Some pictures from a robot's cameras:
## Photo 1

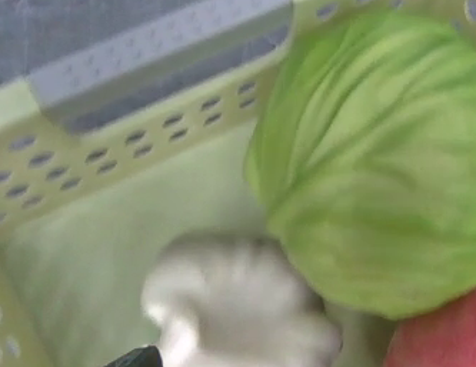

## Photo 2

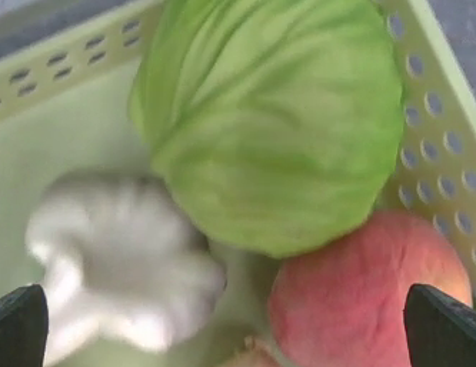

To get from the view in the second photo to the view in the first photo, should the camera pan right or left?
left

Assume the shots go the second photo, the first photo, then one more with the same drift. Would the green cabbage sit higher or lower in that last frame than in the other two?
lower

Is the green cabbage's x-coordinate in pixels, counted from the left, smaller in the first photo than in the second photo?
no

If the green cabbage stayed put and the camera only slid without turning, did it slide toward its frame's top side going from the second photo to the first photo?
yes

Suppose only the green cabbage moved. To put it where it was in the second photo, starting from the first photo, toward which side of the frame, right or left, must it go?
left

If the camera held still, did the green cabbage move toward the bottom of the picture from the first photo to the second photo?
no

